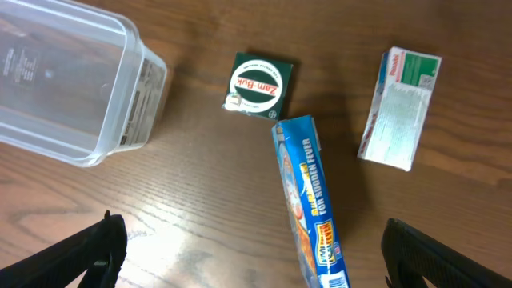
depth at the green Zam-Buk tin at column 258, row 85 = 278 millimetres
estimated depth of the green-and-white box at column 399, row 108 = 262 millimetres
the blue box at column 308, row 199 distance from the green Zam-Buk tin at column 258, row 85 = 136 millimetres
